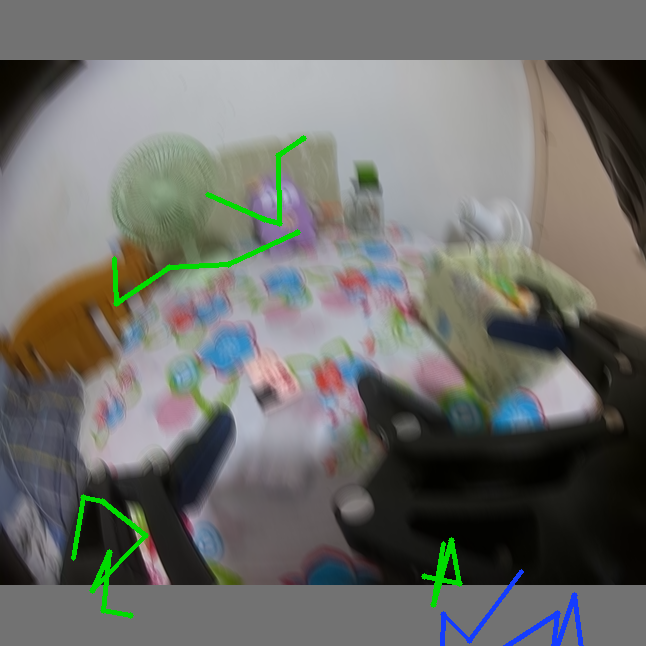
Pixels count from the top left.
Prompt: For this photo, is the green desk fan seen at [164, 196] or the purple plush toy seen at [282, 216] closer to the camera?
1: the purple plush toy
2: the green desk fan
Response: 2

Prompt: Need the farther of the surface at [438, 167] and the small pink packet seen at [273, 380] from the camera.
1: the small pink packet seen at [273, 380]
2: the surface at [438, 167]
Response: 2

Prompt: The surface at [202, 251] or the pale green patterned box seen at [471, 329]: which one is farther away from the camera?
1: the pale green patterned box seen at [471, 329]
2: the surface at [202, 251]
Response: 2

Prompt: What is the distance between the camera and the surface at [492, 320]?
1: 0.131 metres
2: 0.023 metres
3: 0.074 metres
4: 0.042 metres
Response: 1

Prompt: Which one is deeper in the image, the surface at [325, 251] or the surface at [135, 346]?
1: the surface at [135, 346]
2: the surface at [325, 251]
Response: 2

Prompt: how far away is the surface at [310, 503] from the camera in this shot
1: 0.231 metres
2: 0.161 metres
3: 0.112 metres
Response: 2

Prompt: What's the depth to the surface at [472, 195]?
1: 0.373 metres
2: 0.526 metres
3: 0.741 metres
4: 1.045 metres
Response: 3

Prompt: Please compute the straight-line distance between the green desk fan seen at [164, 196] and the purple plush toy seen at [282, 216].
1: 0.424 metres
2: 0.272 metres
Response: 2

